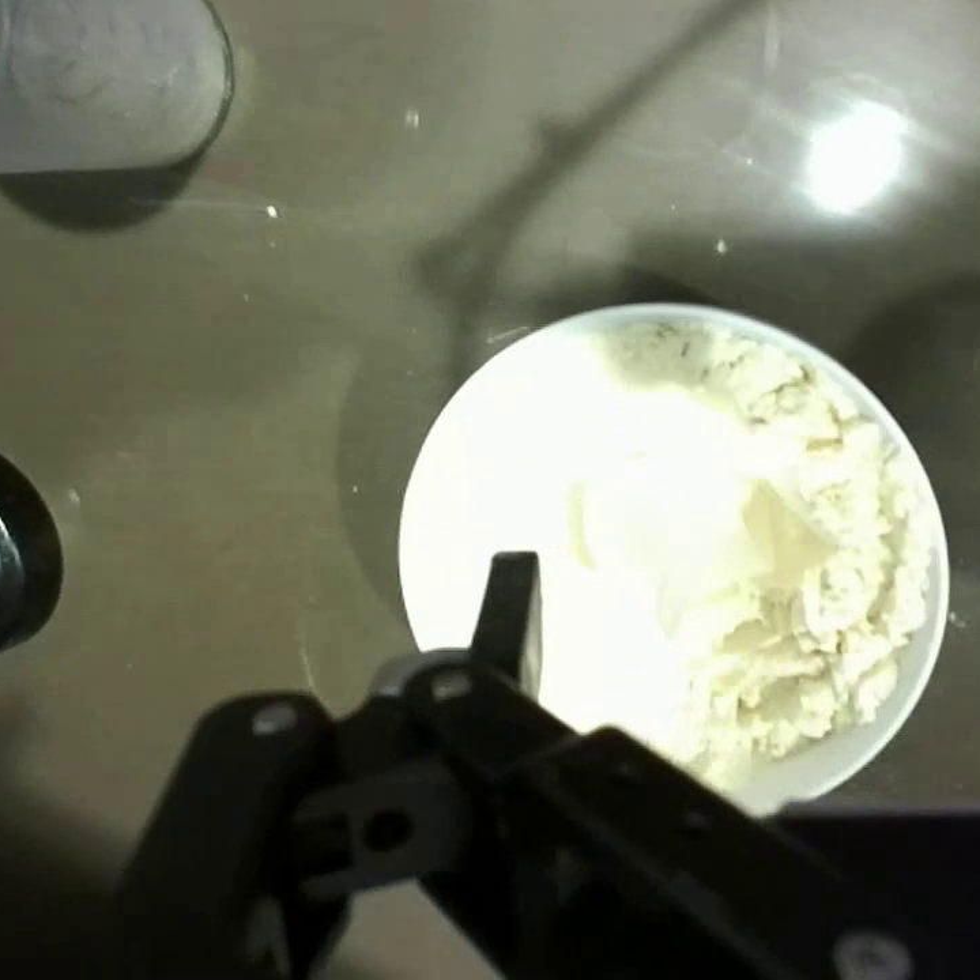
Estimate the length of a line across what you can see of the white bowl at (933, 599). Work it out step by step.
Real size ≈ 15.9 cm
Edges: (440, 415), (939, 653)
Apparent size = √((939 − 440)² + (653 − 415)²) = 553 px
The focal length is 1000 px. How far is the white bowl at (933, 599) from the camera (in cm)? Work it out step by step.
Depth = focal length × real size / apparent size = 1000 × 15.9 / 553 = 28.8 cm
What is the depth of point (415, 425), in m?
0.372
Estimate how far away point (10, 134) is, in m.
0.263
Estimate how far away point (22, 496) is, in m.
0.403
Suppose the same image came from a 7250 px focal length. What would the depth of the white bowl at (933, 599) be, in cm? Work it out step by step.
Depth = focal length × real size / apparent size = 7250 × 15.9 / 553 = 208.5 cm
